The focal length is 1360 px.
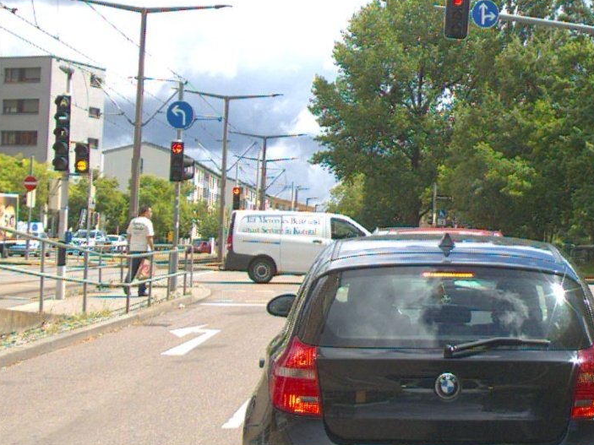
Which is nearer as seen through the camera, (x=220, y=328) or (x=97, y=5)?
(x=220, y=328)

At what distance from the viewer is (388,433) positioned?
207 inches

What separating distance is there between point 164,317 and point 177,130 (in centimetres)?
814

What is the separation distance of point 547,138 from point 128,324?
4709 cm

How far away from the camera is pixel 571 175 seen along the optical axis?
61185mm

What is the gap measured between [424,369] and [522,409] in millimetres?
411

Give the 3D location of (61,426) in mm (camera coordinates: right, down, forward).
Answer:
(-1702, 1414, 10260)

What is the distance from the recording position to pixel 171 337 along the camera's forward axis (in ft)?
60.1

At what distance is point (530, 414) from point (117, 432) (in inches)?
204

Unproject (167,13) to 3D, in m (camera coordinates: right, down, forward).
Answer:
(-4.95, -7.74, 53.76)

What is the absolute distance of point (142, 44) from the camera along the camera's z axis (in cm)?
5366

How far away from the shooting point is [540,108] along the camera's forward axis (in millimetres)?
65419

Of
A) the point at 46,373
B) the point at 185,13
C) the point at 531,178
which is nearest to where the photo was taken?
the point at 46,373

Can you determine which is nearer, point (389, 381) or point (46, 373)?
point (389, 381)

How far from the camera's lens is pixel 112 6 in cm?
5379

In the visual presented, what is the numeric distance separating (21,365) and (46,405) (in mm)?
3232

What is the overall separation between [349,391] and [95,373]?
876 centimetres

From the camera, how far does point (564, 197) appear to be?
218 feet

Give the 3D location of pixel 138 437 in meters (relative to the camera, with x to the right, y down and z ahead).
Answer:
(-1.11, 1.44, 9.84)

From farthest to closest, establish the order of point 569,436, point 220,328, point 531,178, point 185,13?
point 531,178
point 185,13
point 220,328
point 569,436

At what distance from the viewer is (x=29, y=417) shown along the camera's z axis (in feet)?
35.1

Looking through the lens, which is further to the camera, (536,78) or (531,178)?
(536,78)

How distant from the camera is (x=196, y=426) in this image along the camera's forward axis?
10.2m
